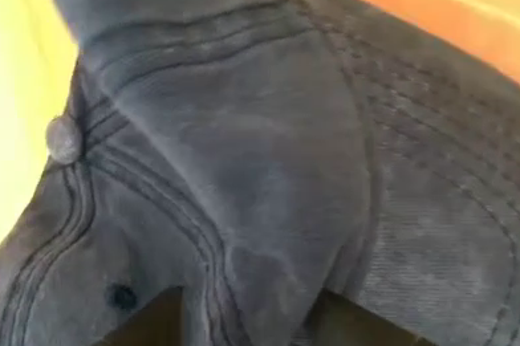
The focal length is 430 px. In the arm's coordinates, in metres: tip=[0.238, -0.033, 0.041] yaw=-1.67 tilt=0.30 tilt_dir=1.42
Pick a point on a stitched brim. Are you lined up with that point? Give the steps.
Stitched brim: at (483, 230)
Spot straight below the gripper: (249, 308)
Offset right in the image ~ 0.055 m
Offset up in the image ~ 0.021 m
Image right, in the arm's axes = (cos(yaw), sin(yaw)) = (cos(-1.67), sin(-1.67)) = (-0.099, -0.995)
Image up, in the arm's axes = (-sin(yaw), cos(yaw)) = (0.995, -0.099)
Move = offset right * image right + offset up * image up = 0.055 * (-0.099, -0.995) + 0.021 * (0.995, -0.099) = (0.015, -0.057) m
Target = tip + move = (0.238, -0.033) + (0.015, -0.057) = (0.253, -0.090) m
Distance to move = sqrt(0.015**2 + (-0.057)**2) = 0.059 m
Lined up (within 0.02 m)? 0.059 >= 0.02, so no
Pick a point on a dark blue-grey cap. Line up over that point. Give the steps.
Dark blue-grey cap: at (219, 190)
Spot straight below the gripper: (249, 308)
Offset right in the image ~ -0.008 m
Offset up in the image ~ 0.030 m
Image right, in the arm's axes = (cos(yaw), sin(yaw)) = (cos(-1.67), sin(-1.67)) = (-0.099, -0.995)
Image up, in the arm's axes = (-sin(yaw), cos(yaw)) = (0.995, -0.099)
Move = offset right * image right + offset up * image up = -0.008 * (-0.099, -0.995) + 0.030 * (0.995, -0.099) = (0.031, 0.005) m
Target = tip + move = (0.238, -0.033) + (0.031, 0.005) = (0.269, -0.028) m
Distance to move = sqrt(0.031**2 + 0.005**2) = 0.031 m
Lined up already (within 0.02 m)? 0.031 >= 0.02, so no
